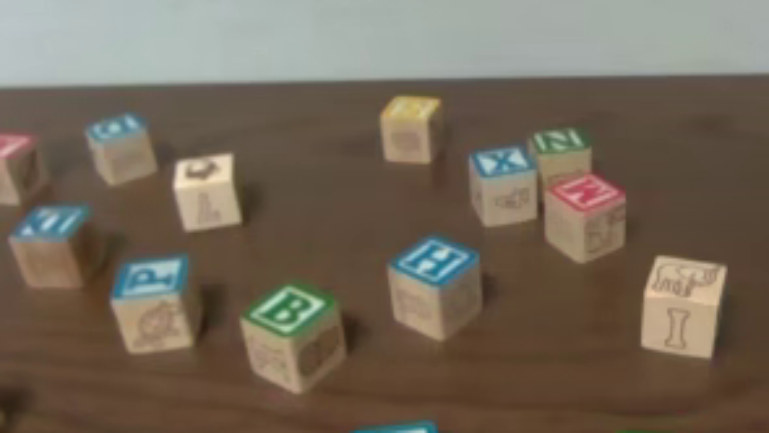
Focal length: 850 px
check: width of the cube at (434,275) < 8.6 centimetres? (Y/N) Y
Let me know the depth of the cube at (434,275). 36.3 centimetres, roughly.
